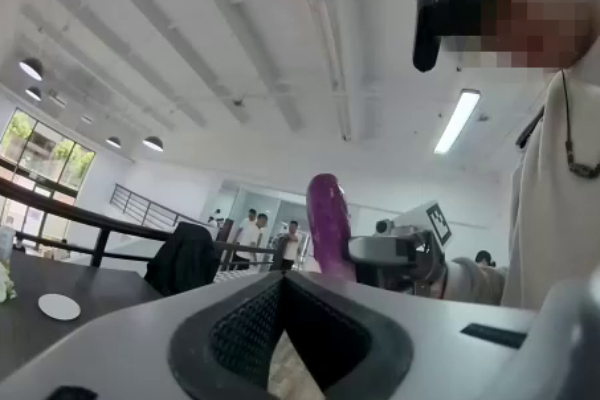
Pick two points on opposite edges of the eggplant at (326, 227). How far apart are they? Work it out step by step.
Physical span ≈ 4.3 cm
Edges: (310, 230), (348, 225)
Span in pixels = √((348 − 310)² + (230 − 225)²) = 38 px
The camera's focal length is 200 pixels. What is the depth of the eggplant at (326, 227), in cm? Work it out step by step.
Depth = focal length × physical span / span in pixels = 200 × 4.3 / 38 = 22.6 cm
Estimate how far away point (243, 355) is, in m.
0.067
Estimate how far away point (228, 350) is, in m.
0.060
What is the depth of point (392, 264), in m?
0.187
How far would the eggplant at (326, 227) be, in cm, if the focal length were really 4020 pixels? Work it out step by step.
Depth = focal length × physical span / span in pixels = 4020 × 4.3 / 38 = 454.9 cm
